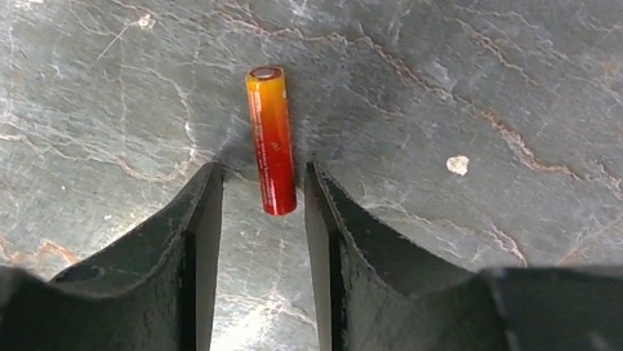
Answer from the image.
The red-orange battery at (271, 141) has a width of 1 cm.
The depth of the red-orange battery at (271, 141) is 14 cm.
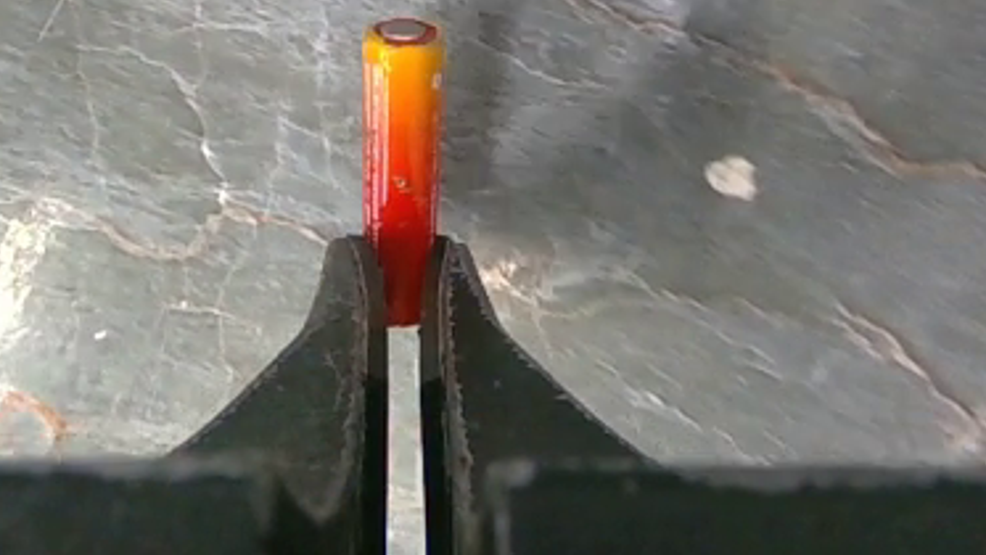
The depth of the red-orange battery at (397, 122) is 13 cm.
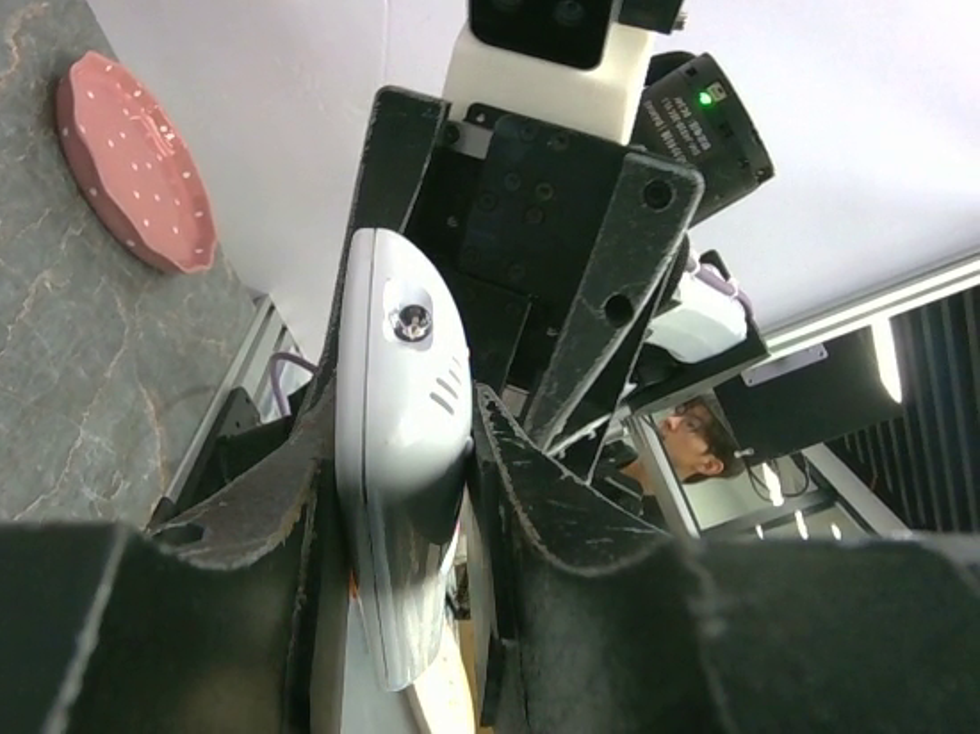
The depth of the remote at (401, 396) is 10 cm.
